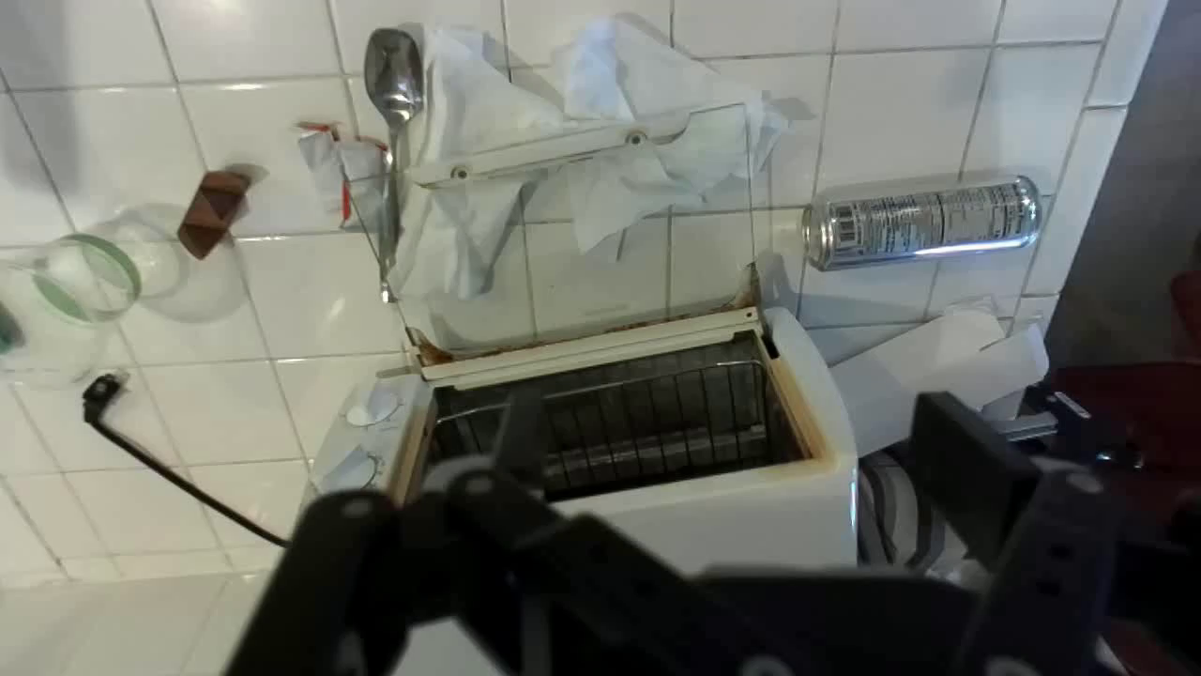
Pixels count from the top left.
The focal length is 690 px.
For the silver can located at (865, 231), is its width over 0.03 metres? yes
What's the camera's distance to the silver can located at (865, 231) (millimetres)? 488 millimetres
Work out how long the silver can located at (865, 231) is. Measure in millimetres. 164 millimetres
